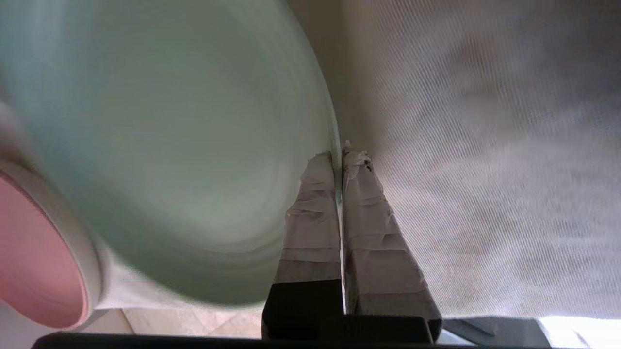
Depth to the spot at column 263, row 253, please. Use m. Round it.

0.19 m.

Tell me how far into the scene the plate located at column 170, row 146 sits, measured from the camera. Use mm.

188 mm.

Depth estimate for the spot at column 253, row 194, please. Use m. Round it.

0.18 m.

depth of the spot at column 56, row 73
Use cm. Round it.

18 cm.

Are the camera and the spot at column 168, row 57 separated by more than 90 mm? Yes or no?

Yes.

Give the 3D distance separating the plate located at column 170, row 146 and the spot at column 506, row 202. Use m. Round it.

0.18 m.

